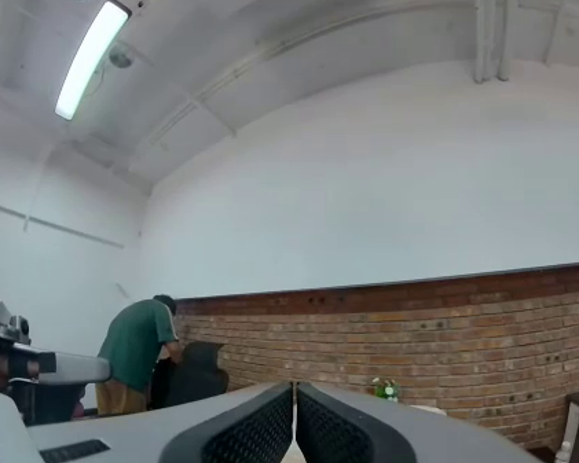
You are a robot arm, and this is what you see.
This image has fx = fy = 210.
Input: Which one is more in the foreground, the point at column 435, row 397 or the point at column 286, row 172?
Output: the point at column 435, row 397
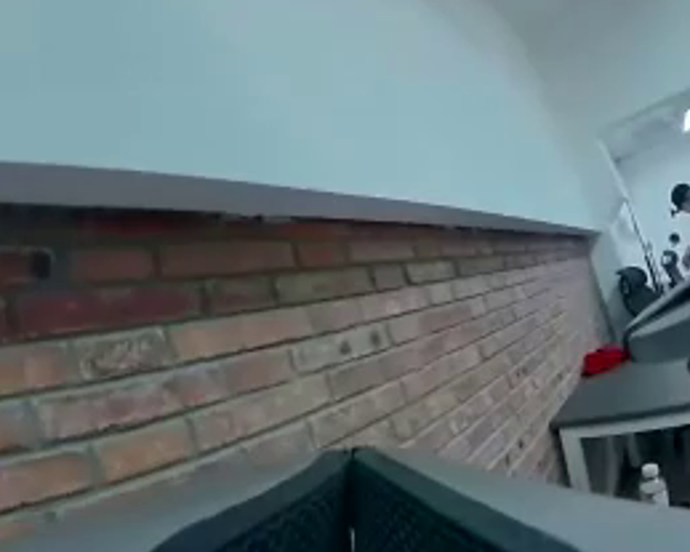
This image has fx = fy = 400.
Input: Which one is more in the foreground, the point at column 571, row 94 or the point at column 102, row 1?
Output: the point at column 102, row 1
